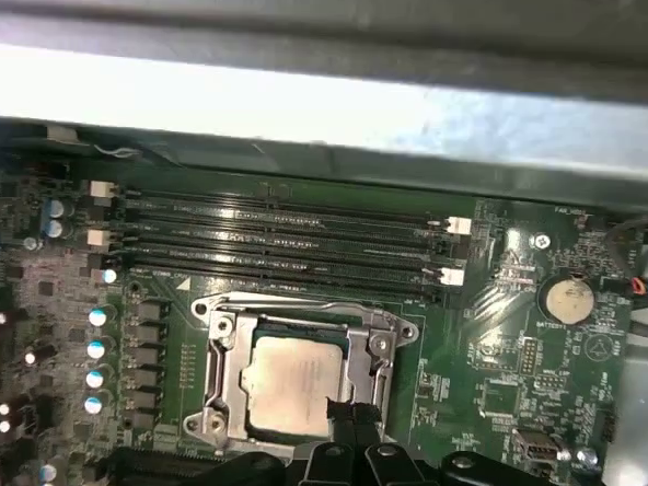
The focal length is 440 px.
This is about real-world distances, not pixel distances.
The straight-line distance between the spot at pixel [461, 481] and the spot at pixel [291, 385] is 0.100m.
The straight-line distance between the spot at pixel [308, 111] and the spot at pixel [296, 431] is 0.179m.
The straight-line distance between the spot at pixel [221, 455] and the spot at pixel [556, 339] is 0.163m.
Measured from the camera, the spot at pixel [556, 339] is 0.191m away.
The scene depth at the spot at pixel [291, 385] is 0.191m.
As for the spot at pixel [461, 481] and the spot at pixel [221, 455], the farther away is the spot at pixel [221, 455].
